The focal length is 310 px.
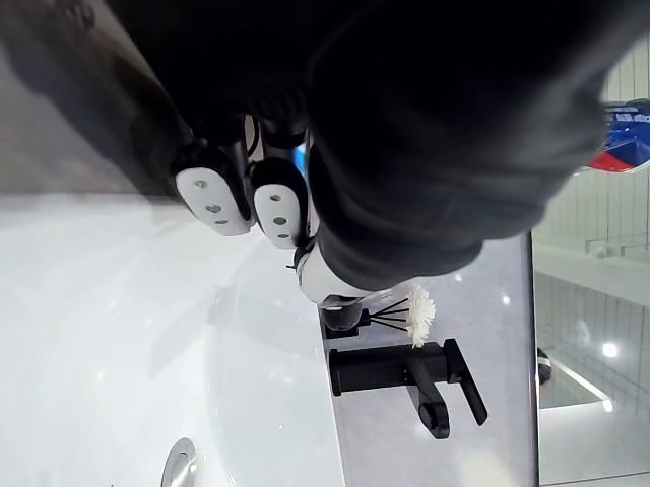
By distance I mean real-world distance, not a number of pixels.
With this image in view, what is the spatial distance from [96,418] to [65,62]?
0.104 metres

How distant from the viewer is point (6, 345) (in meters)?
0.075

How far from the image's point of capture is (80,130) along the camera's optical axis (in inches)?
3.49

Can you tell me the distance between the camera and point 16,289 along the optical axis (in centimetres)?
7.7

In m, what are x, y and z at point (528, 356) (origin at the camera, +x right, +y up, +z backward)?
(0.261, -0.136, -0.418)

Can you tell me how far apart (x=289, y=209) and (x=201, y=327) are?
4.02 inches

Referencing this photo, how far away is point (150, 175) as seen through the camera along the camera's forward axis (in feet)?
0.383

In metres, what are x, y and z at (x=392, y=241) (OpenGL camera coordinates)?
(0.013, 0.003, -0.070)

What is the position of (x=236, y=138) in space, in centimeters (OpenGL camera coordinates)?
(-3.1, 3.7, -9.8)

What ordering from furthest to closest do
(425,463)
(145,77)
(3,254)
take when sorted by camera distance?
(425,463) > (145,77) > (3,254)

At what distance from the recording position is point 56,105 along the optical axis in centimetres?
8.1

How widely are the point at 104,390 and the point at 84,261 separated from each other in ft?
0.143

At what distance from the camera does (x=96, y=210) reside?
9.8cm

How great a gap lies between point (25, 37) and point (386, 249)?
0.318 ft

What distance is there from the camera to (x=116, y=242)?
10.3cm

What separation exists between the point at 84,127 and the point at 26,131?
0.54 inches

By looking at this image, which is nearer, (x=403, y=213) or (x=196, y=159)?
(x=403, y=213)

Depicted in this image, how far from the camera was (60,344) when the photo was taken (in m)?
0.083

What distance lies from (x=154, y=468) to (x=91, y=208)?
0.114m

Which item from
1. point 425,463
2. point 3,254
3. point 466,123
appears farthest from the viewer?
point 425,463

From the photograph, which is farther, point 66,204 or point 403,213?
point 66,204

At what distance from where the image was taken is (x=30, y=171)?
0.270 ft

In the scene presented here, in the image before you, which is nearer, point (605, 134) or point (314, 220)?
point (605, 134)
